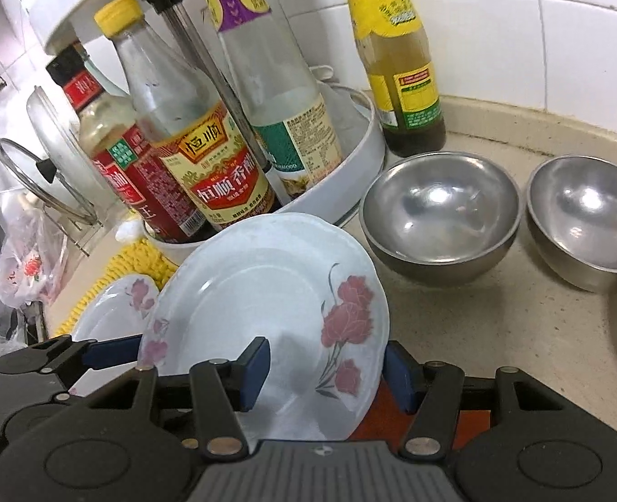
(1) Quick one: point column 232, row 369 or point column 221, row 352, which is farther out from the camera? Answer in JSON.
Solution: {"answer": "point column 221, row 352"}
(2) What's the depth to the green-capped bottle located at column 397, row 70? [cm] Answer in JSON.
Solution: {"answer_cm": 27.0}
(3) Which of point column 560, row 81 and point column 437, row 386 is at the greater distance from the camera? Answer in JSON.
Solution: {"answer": "point column 560, row 81"}
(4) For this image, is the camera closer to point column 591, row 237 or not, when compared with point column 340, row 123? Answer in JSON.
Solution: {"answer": true}
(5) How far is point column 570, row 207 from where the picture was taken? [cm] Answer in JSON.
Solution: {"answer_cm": 19.6}
